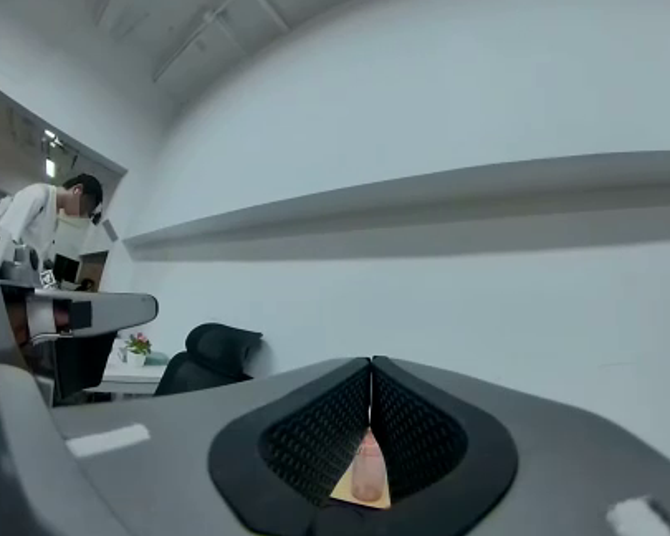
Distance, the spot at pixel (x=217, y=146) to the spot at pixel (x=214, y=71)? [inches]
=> Roughly 53.2 inches
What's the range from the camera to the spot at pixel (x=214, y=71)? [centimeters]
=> Roughly 178.6 centimeters
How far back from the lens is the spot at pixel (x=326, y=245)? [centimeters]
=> Roughly 80.0 centimeters
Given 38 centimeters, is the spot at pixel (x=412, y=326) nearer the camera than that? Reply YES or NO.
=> NO
